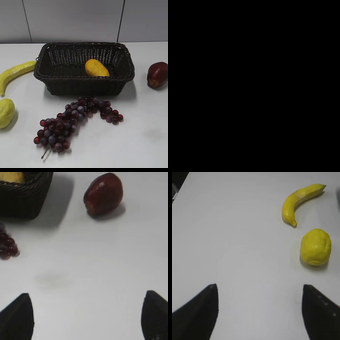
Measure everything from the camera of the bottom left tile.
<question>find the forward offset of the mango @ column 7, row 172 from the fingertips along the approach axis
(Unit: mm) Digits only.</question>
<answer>383</answer>
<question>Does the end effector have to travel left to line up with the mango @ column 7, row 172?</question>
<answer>Yes.</answer>
